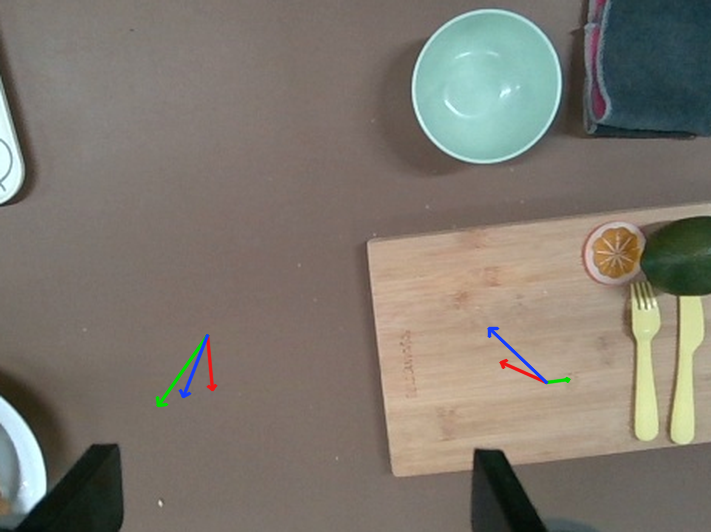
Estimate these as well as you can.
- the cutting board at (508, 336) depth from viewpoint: 55.7 cm
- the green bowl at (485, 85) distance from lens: 51.4 cm
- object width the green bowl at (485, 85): 12.0 cm
